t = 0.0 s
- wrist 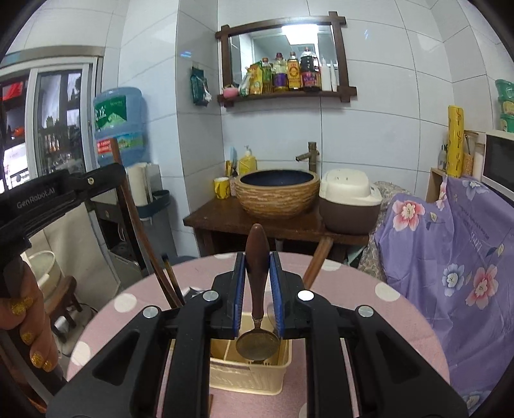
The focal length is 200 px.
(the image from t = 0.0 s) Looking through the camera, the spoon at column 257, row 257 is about 11.8cm away.
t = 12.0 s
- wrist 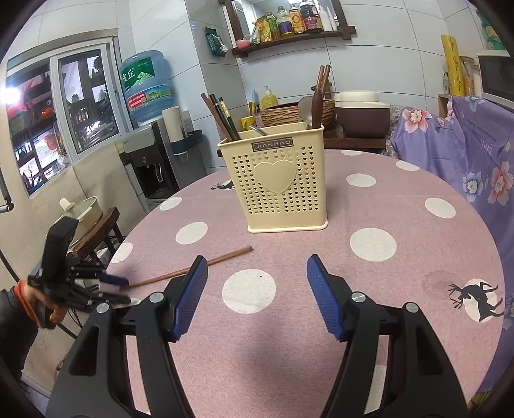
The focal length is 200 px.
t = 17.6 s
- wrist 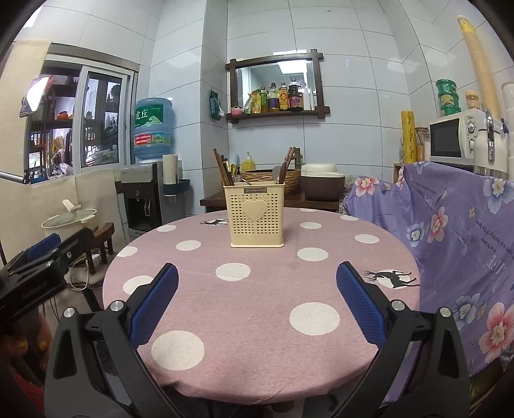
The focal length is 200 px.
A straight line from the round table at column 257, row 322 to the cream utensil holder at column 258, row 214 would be 26.3cm long.
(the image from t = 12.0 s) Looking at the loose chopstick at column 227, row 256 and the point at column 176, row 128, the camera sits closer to the loose chopstick at column 227, row 256.
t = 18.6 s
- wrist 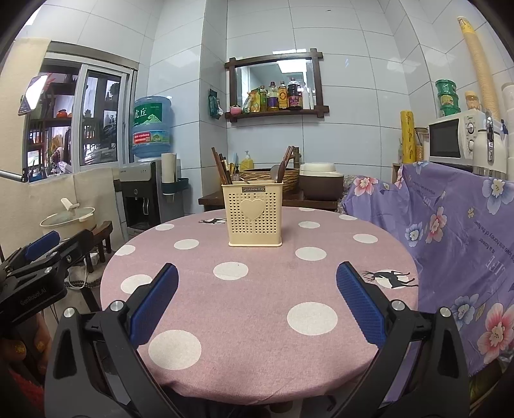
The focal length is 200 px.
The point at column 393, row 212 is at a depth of 81.0cm.
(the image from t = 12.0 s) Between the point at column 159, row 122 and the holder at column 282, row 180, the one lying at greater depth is the point at column 159, row 122.
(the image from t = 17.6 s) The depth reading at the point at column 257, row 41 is 121.7cm.
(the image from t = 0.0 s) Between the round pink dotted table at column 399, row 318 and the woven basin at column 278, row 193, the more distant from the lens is the woven basin.
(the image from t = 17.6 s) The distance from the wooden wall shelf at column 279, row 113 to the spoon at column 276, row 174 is 98.7cm.
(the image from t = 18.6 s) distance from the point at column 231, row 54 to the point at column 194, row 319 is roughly 181.2cm
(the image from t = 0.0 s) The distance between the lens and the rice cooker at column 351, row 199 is 57.6cm.
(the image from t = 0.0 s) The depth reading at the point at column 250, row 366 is 14.8cm.
